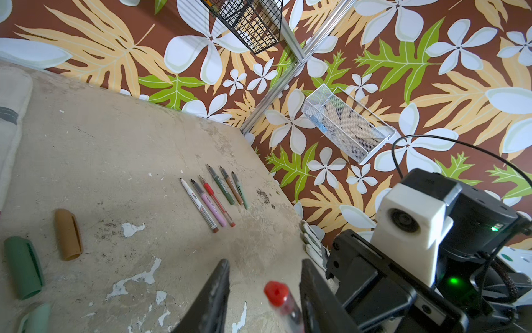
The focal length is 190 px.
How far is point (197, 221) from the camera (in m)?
0.359
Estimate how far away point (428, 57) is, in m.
0.578
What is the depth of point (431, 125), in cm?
57.1
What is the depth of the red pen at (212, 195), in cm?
42.4
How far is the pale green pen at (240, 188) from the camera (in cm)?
53.3
